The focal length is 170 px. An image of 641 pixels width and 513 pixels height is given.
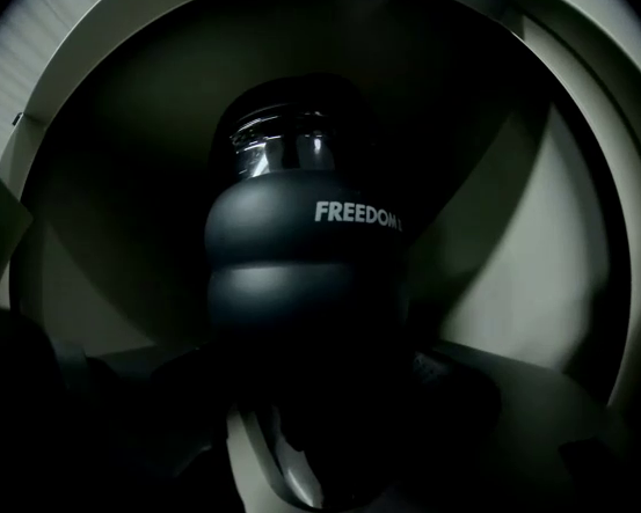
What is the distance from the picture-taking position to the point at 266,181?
0.236 feet

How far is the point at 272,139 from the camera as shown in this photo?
7.9cm

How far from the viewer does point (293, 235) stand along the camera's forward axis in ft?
0.233

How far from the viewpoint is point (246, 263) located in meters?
0.076

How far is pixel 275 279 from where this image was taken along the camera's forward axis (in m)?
0.071

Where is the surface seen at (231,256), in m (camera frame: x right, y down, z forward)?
(-0.043, 0.000, 0.078)

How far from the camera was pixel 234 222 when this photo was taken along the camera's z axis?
0.075 meters

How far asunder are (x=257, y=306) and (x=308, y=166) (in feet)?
0.226

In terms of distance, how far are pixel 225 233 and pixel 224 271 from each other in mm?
20

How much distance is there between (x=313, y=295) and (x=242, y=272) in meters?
0.034

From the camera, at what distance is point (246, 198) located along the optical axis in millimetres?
73

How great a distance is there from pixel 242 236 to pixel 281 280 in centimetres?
2.7

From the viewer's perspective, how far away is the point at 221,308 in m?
0.081

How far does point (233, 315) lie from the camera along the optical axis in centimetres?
7.7

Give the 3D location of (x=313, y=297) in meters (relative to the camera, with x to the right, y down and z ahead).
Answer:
(-0.003, 0.016, 0.070)

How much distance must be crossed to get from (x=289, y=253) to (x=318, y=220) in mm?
18

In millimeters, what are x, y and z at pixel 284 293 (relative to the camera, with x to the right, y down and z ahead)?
(-14, 15, 70)
